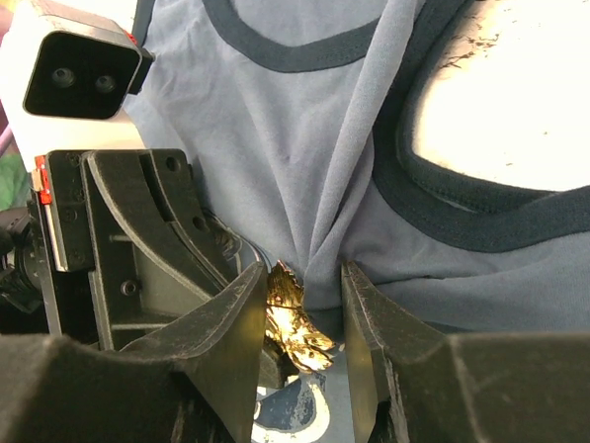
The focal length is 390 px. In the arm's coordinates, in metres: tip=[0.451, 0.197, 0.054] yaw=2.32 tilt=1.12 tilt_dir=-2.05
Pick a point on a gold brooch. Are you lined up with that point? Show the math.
Gold brooch: pixel (291, 329)
Where the gripper would land if lowered straight down: (311, 272)
Gap right in the picture ≈ -0.006 m
Gap up in the picture ≈ -0.022 m
Picture right, in the arm's axes = (cos(yaw), sin(yaw)) = (cos(2.32), sin(2.32)) = (-0.681, 0.732)
Picture up, in the arm's axes = (-sin(yaw), cos(yaw)) = (-0.732, -0.681)
Move = gap right · picture right + gap up · picture up = -0.006 · (-0.681, 0.732) + (-0.022) · (-0.732, -0.681) = (0.020, 0.011) m
Goal = tip + move = (0.451, 0.197) + (0.020, 0.011) = (0.471, 0.208) m
Distance to move = √(0.020² + 0.011²) = 0.023 m
Lined up (within 0.02 m)? 0.023 ≥ 0.02, so no
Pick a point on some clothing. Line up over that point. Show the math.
Clothing: pixel (284, 84)
Where the gripper would land if lowered straight down: (311, 272)
Gap right in the picture ≈ -0.030 m
Gap up in the picture ≈ 0.096 m
Picture right, in the arm's axes = (cos(yaw), sin(yaw)) = (cos(2.32), sin(2.32)) = (-0.681, 0.732)
Picture up, in the arm's axes = (-sin(yaw), cos(yaw)) = (-0.732, -0.681)
Move = gap right · picture right + gap up · picture up = -0.030 · (-0.681, 0.732) + 0.096 · (-0.732, -0.681) = (-0.050, -0.087) m
Goal = tip + move = (0.451, 0.197) + (-0.050, -0.087) = (0.401, 0.110) m
Distance to move = √((-0.050)² + (-0.087)²) = 0.100 m
Lined up already (within 0.02 m)? 0.100 ≥ 0.02, so no
